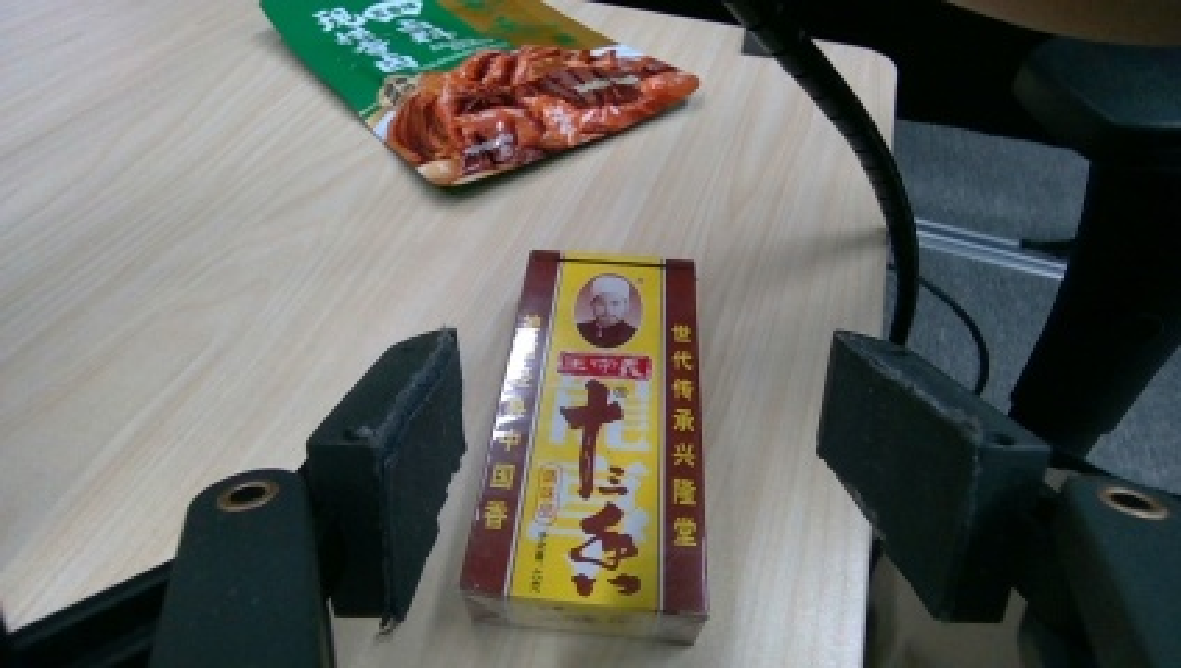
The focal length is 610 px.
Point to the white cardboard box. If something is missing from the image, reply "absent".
absent
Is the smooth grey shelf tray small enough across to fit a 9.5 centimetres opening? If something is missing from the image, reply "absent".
absent
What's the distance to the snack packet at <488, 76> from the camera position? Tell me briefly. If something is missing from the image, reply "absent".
The distance between the lens and the snack packet at <488, 76> is 32.1 centimetres.
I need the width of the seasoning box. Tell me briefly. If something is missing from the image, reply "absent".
The seasoning box measures 5.6 centimetres across.
